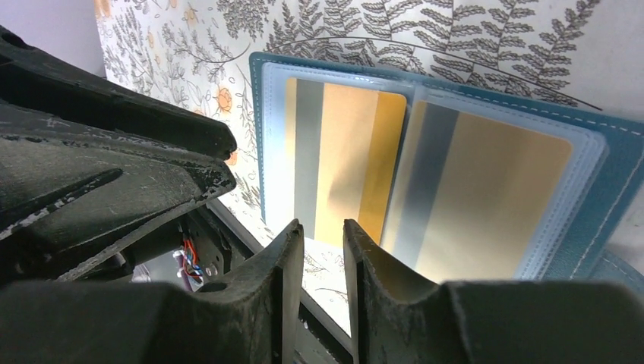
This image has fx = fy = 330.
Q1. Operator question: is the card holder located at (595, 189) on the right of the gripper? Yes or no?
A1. yes

